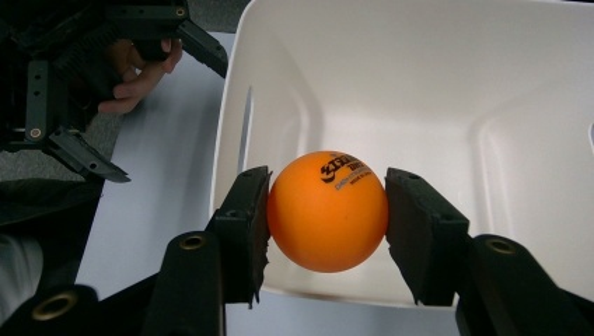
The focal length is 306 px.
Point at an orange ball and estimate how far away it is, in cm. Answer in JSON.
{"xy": [329, 210], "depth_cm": 7.3}
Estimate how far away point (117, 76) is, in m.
0.247
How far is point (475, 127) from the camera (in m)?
0.314
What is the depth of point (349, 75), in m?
0.269
